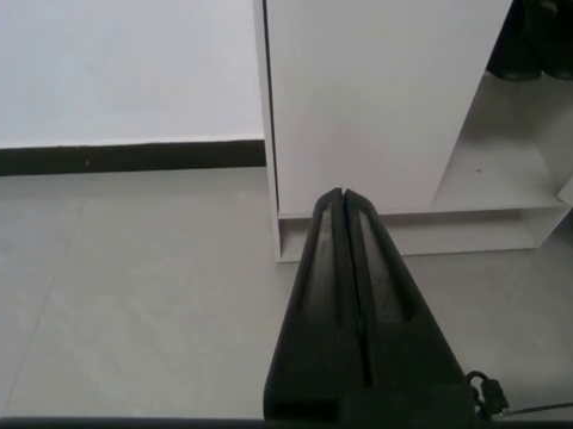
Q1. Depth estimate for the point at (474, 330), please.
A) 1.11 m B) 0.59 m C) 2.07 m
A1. B

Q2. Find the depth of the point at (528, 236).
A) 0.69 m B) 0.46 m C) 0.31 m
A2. A

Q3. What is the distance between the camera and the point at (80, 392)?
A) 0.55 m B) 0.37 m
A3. A

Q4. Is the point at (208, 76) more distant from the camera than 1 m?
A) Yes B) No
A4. B

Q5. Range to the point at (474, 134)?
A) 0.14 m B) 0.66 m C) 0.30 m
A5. B

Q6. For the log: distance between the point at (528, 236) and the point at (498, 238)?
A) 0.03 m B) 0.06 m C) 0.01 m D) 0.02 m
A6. B

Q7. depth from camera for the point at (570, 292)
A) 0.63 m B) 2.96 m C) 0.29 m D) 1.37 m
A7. A

